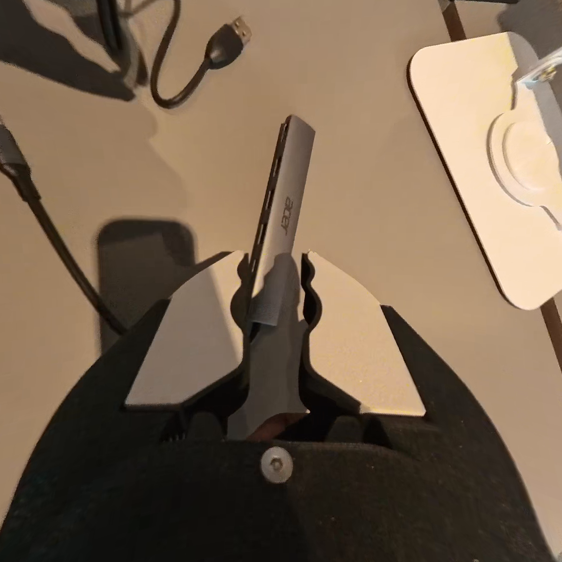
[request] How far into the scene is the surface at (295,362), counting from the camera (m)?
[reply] 0.165 meters
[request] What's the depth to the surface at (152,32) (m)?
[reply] 0.155 meters
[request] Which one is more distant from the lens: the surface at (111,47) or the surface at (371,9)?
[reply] the surface at (371,9)
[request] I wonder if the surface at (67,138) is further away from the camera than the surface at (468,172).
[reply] nope
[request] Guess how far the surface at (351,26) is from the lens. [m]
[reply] 0.202 meters
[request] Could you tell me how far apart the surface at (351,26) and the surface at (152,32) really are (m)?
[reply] 0.145 meters
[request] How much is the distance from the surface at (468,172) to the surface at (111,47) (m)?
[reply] 0.256 meters
